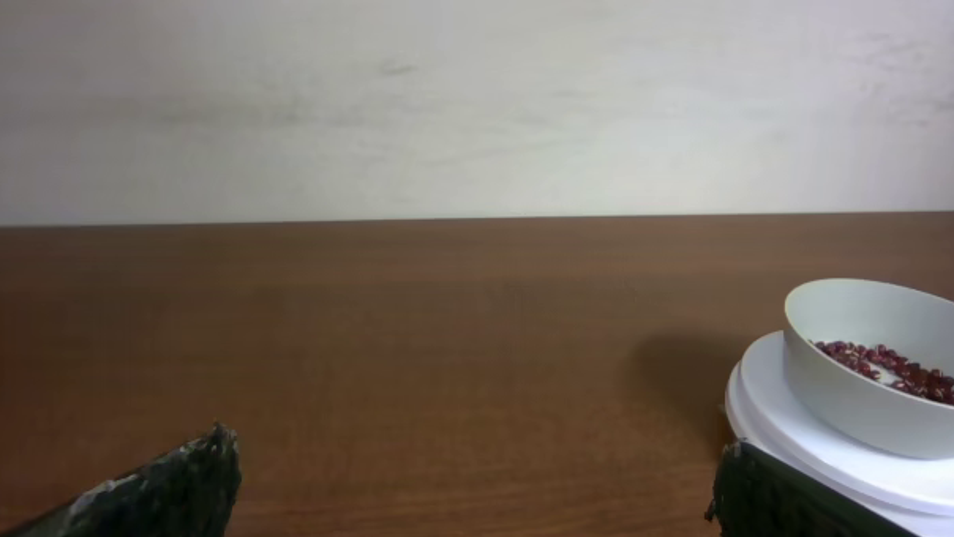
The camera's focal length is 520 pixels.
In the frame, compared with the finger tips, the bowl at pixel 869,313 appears higher.
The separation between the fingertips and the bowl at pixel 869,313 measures 33.5cm.
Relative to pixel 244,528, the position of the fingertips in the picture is higher.
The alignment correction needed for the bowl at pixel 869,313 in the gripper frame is 24.5cm right and 8.6cm down.
